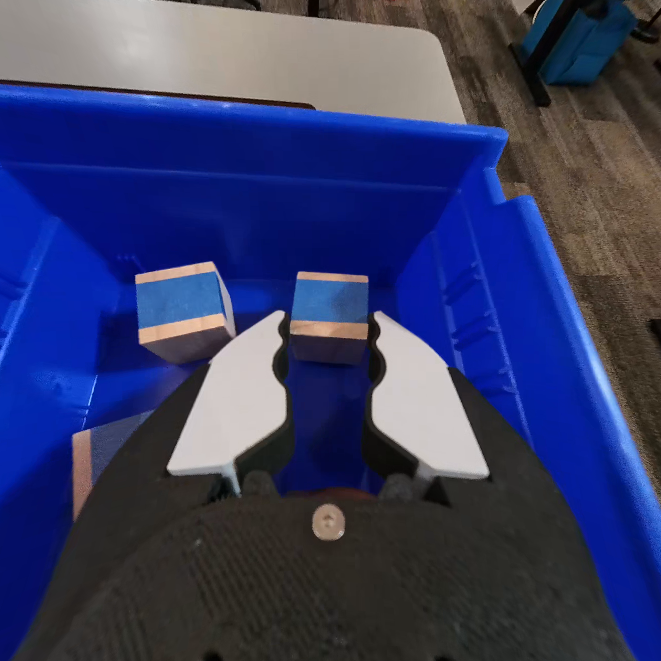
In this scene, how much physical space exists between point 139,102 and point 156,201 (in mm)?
41

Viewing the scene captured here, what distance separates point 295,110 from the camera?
105 mm

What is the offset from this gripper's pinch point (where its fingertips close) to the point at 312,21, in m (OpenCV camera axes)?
(-0.020, -0.350, 0.174)

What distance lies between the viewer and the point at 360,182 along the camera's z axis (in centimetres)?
12.9

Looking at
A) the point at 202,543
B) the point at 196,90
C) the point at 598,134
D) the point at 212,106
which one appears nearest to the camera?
the point at 202,543

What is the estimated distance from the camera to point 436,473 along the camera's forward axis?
0.207 feet

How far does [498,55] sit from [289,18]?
2173 mm

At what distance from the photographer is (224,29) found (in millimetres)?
298

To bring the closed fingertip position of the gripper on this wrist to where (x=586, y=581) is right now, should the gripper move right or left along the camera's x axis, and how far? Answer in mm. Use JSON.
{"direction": "right", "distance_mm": 44}

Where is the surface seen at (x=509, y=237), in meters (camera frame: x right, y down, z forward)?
(0.067, -0.035, 0.104)

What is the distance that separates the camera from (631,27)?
143.0 centimetres

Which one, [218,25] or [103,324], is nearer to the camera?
[103,324]

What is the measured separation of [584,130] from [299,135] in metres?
2.193

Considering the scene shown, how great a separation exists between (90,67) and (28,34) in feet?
0.255

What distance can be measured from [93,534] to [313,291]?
0.112 metres

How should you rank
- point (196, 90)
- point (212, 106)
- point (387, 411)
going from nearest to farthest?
point (387, 411) → point (212, 106) → point (196, 90)

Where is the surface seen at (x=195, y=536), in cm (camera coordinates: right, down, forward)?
(-2.4, 3.6, 4.8)

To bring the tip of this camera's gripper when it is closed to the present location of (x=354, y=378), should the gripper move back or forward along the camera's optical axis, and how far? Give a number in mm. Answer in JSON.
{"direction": "forward", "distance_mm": 27}

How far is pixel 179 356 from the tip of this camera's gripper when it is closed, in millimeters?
87

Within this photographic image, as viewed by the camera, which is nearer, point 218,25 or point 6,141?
point 6,141

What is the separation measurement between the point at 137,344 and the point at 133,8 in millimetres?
386

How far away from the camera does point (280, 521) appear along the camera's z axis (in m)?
0.050

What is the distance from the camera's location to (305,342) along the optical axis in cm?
13.9

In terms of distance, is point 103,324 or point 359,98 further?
point 359,98

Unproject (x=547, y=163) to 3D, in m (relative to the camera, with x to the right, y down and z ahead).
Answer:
(1.065, -0.822, 1.361)

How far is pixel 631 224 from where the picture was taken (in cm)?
126.0

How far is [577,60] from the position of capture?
1.505 meters
